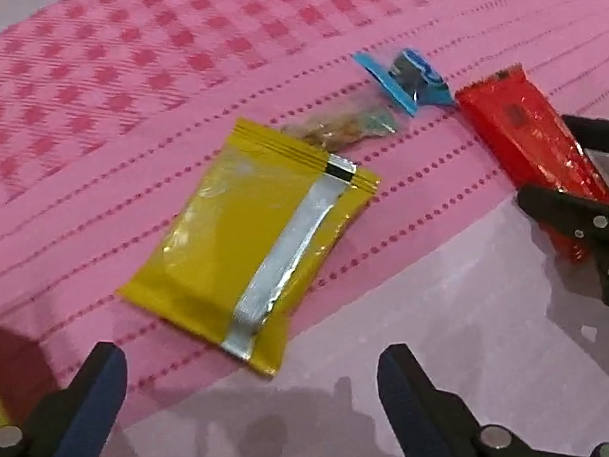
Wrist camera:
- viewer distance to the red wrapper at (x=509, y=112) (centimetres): 19.2
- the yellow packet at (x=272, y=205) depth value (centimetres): 17.6
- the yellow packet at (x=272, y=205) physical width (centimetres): 6.0
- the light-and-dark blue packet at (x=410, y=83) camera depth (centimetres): 19.8
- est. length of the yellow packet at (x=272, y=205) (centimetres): 9.2
